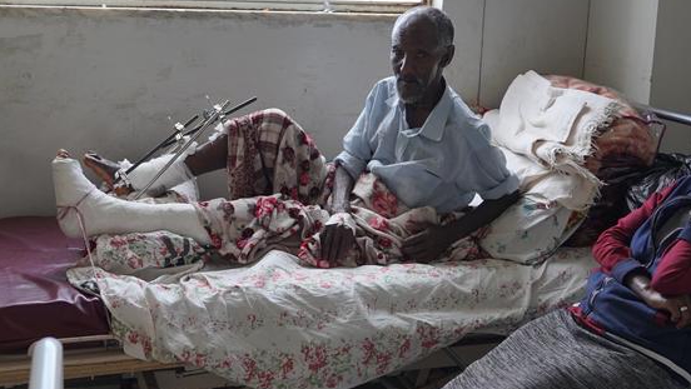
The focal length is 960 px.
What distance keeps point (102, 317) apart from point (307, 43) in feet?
4.49

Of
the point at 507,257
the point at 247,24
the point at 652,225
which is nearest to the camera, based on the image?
the point at 652,225

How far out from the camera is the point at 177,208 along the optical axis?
8.48 ft

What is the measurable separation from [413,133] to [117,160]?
1034mm

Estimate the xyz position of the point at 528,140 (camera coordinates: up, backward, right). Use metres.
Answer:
(0.17, -2.94, 0.56)

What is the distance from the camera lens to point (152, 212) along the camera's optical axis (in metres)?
2.54

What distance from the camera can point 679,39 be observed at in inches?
121

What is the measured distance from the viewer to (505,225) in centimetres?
272

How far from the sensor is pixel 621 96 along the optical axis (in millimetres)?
3041

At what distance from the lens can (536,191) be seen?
9.05 feet

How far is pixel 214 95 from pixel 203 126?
1.88ft

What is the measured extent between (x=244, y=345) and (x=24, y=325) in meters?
0.50

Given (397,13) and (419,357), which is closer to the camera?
(419,357)

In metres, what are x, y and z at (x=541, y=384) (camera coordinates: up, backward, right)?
(-0.42, -2.10, 0.43)

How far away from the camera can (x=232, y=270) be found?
2.52m

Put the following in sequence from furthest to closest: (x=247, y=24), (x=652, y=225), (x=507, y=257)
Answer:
(x=247, y=24) → (x=507, y=257) → (x=652, y=225)

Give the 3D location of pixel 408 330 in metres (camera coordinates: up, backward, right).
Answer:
(-0.34, -2.41, 0.16)

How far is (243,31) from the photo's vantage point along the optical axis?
3218mm

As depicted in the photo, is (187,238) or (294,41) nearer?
(187,238)

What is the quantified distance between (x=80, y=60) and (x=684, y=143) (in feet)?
6.46

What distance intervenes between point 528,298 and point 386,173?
57 centimetres

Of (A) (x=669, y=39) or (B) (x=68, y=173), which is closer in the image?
(B) (x=68, y=173)

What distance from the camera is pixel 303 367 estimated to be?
233 centimetres
